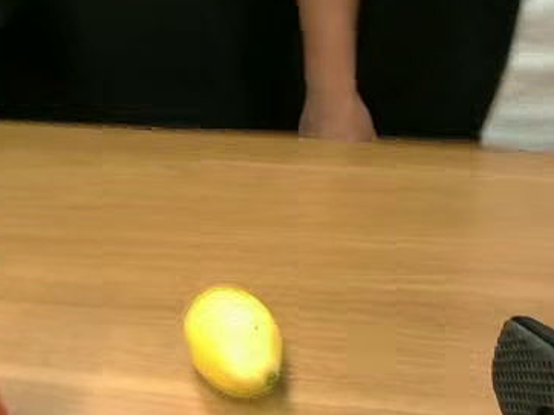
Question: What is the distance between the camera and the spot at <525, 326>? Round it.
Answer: approximately 3 in

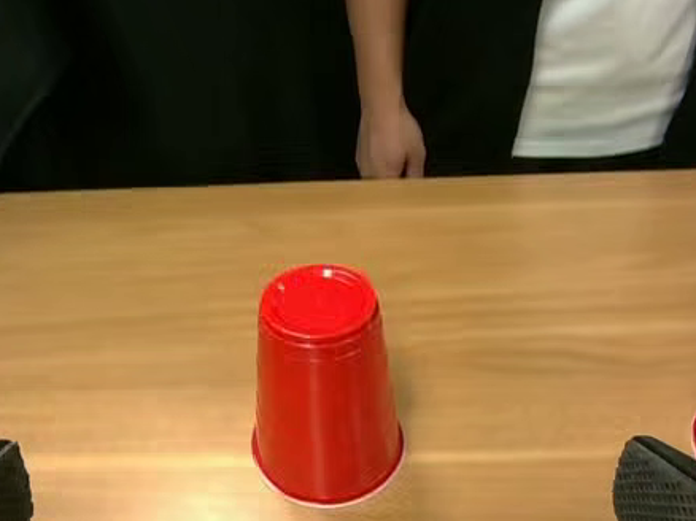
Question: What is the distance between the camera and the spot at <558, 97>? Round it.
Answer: approximately 26 in

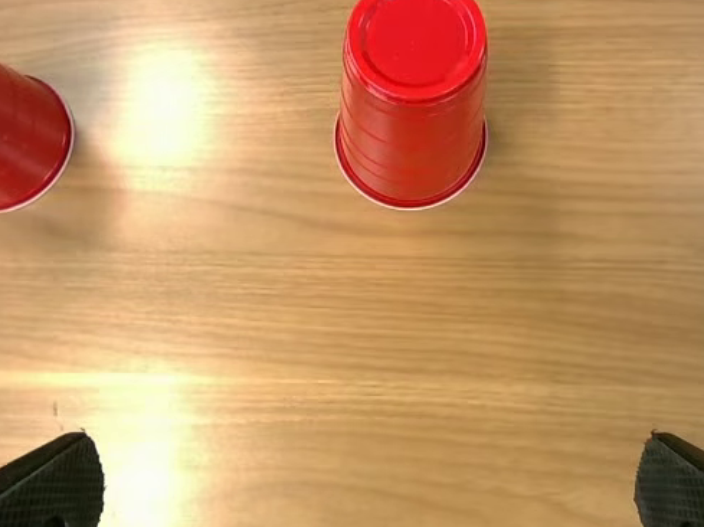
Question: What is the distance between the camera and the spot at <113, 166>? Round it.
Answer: approximately 14 in

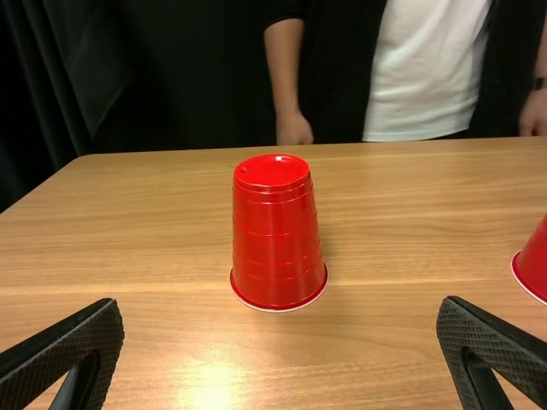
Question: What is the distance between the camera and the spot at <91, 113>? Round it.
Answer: approximately 25 in

